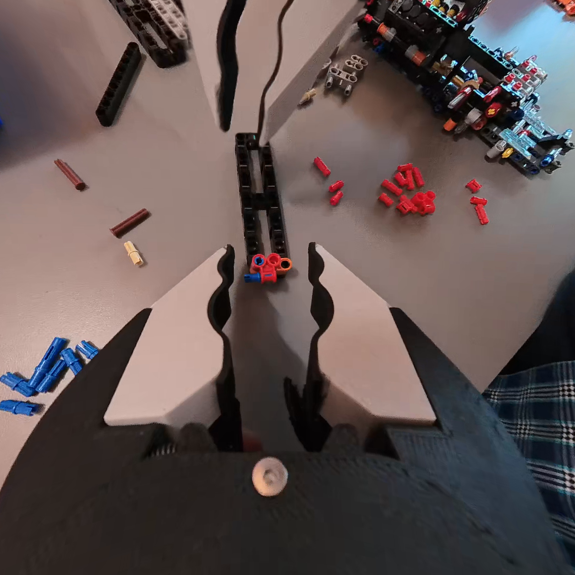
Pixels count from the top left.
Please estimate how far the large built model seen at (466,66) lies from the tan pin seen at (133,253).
29.6 cm.
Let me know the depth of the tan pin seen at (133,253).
15.6 cm.
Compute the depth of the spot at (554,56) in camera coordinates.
30.3 cm.
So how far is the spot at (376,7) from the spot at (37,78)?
27.1 cm.
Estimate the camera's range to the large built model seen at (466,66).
23.8 cm.
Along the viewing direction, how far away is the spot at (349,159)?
21.3 cm.
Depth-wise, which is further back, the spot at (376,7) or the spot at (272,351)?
The spot at (376,7).
